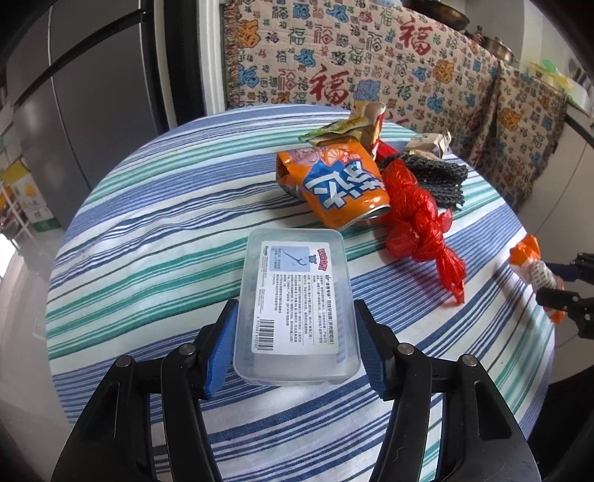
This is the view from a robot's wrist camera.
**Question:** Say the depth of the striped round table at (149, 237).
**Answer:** approx. 0.174 meters

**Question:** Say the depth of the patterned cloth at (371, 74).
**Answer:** approx. 0.512 meters

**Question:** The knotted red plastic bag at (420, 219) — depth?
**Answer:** approx. 0.152 meters

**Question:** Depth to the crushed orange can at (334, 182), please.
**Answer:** approx. 0.162 meters

